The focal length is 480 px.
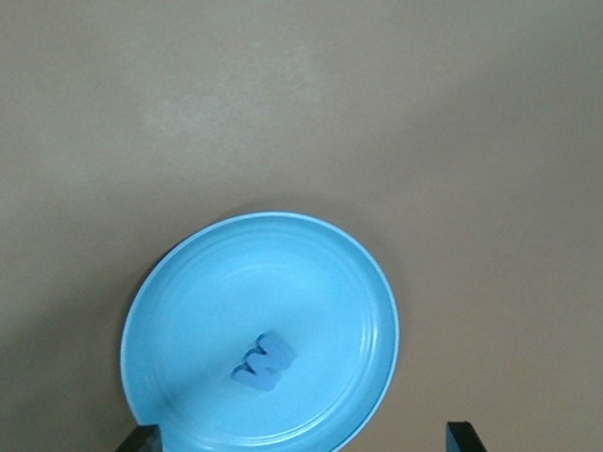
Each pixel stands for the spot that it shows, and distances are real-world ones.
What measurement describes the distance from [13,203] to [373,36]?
27.1cm

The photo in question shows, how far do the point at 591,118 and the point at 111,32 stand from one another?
396 mm

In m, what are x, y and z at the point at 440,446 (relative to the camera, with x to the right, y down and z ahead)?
(0.125, 0.198, 0.413)

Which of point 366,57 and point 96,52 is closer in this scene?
point 96,52

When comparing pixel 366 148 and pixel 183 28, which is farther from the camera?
pixel 366 148

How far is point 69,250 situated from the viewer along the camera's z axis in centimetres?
32.6

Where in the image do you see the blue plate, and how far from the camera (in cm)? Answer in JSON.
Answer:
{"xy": [187, 315], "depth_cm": 34.2}

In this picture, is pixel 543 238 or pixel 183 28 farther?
pixel 543 238

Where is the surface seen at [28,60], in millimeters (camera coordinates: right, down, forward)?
(-166, -101, 312)

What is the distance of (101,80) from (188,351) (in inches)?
7.48

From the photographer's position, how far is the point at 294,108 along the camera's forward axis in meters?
0.355

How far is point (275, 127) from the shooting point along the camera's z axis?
353 millimetres

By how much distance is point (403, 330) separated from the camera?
0.393m

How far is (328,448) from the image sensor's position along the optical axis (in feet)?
1.178

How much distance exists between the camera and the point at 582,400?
17.76 inches

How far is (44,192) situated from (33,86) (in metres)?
0.065

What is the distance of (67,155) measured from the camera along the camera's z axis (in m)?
0.321

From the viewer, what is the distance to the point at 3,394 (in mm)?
322
